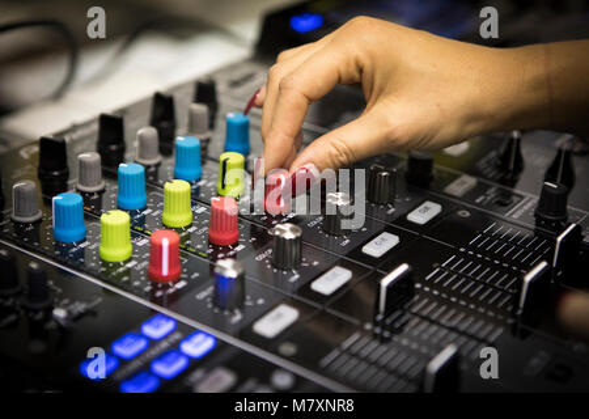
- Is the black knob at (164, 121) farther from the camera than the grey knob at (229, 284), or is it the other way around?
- The black knob
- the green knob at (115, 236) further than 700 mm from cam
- No
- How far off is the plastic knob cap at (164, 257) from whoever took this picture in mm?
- Approximately 408 mm
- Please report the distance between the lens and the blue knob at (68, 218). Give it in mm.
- Approximately 429 mm
